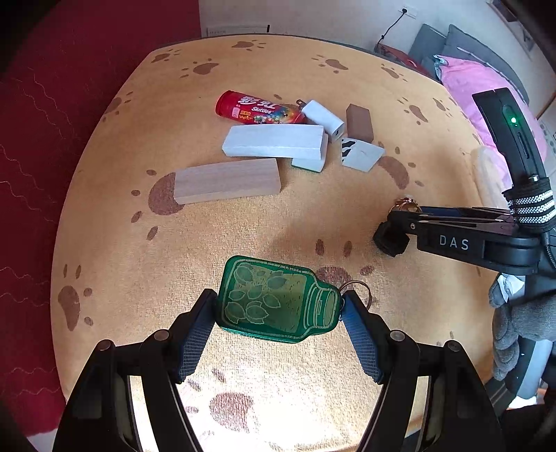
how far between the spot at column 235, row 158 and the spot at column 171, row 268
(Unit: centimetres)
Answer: approx. 11.5 centimetres
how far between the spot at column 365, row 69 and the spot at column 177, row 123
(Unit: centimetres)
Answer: approx. 34.4 centimetres
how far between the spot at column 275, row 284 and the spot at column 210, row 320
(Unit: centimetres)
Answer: approx. 3.8 centimetres
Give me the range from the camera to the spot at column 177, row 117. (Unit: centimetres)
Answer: approx. 20.4 centimetres
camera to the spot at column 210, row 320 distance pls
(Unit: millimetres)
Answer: approx. 97 millimetres
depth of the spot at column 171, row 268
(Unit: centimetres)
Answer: approx. 15.6 centimetres
